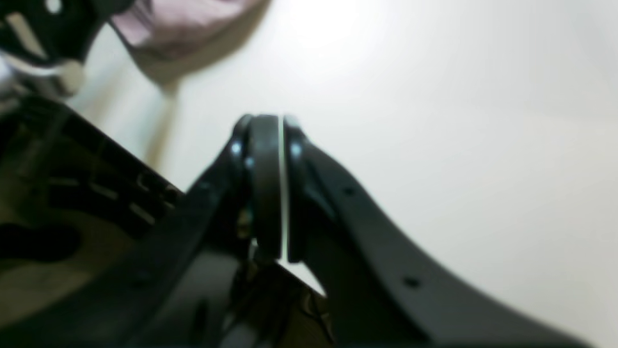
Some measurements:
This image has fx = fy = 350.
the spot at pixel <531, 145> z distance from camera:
22.8 cm.
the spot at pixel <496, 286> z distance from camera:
22.2 cm.
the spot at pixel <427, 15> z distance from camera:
23.7 cm.
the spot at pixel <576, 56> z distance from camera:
23.2 cm.
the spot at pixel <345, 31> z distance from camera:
23.9 cm.
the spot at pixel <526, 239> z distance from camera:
22.4 cm.
